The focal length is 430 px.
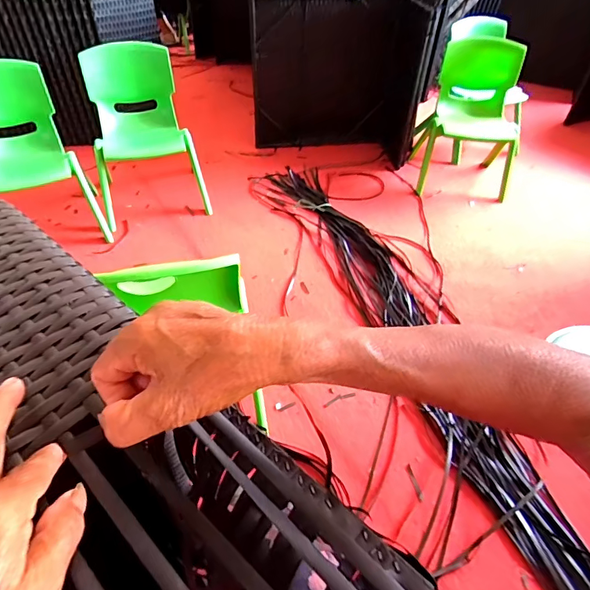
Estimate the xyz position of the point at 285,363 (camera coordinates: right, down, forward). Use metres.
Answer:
(-0.005, 0.035, 0.219)

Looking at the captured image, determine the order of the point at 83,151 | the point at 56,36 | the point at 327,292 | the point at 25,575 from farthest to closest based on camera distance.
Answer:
the point at 56,36 → the point at 83,151 → the point at 327,292 → the point at 25,575

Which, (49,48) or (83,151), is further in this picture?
(49,48)

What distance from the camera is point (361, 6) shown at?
1.599m

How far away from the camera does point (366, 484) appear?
939 millimetres

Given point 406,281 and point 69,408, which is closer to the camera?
point 69,408

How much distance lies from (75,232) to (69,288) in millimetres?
1312

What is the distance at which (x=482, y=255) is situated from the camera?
132.9 cm

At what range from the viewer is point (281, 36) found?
176.6 centimetres

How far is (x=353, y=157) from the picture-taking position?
1873 mm

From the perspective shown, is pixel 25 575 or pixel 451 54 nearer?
pixel 25 575

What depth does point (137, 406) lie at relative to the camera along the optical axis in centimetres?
21.6

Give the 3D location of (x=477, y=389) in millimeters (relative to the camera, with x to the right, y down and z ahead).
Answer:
(103, 53, 247)

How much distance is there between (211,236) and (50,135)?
0.605 metres

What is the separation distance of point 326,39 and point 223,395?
1.889 meters

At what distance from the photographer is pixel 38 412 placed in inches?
10.36

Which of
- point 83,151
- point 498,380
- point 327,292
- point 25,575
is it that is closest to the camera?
point 25,575

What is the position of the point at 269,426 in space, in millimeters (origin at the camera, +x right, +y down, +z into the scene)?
(-59, 302, 996)

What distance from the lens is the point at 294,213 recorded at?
1.558 meters

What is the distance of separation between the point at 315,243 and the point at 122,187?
85.1cm

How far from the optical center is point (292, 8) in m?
1.627

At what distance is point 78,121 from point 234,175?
2.520 ft

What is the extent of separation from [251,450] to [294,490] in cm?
3.4
